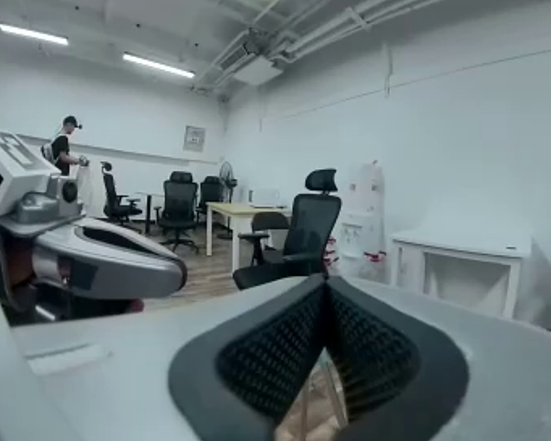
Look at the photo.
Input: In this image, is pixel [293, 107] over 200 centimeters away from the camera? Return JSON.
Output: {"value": true}
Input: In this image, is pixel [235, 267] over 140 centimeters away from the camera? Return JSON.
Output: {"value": true}
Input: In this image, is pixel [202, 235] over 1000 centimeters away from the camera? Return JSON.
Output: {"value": false}
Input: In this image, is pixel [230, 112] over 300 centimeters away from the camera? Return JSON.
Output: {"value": true}
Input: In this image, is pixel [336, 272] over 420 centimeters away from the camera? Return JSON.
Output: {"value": false}
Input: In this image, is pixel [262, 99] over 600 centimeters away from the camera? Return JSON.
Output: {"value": false}
